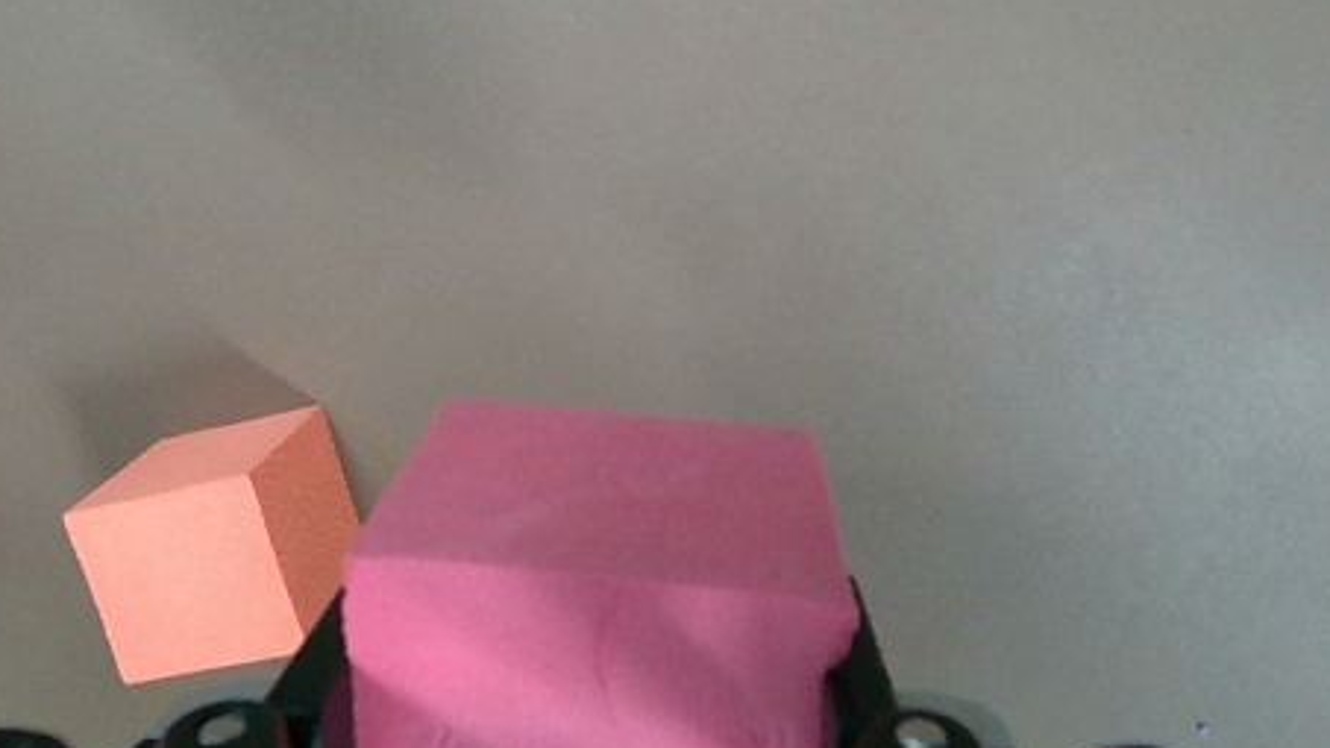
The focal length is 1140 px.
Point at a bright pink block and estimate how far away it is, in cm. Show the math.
Location: (600, 611)
Edges: (353, 663), (828, 668)
Span in the image = √((828 - 353)² + (668 - 663)²) = 475 px
Actual span ≈ 5.3 cm
Depth = focal length · actual span / span in the image = 1140 · 5.3 / 475 = 12.7 cm
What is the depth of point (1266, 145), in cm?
36.1
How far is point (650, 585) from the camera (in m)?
0.126
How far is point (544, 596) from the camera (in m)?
0.126
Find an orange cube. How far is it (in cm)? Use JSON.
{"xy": [215, 538], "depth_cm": 34.0}
